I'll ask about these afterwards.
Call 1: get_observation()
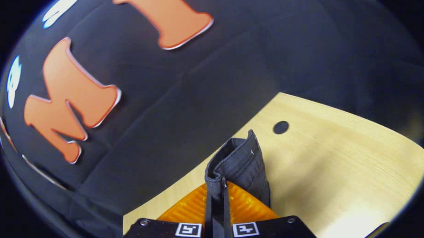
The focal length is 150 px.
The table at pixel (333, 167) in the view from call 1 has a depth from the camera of 21.6 cm.
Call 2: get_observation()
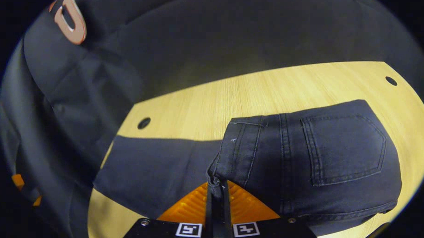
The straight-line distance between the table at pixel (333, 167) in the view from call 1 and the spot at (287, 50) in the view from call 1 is 48.1 cm.
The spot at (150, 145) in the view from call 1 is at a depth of 41.3 cm.
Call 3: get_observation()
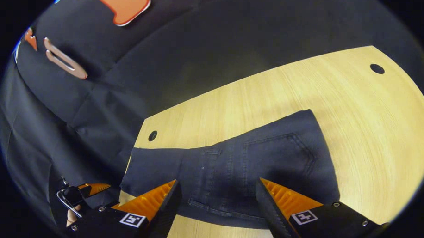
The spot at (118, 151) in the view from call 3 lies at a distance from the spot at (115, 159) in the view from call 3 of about 5.3 cm.
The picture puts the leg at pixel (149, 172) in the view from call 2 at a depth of 24.4 cm.
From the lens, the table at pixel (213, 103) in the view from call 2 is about 36.8 cm away.
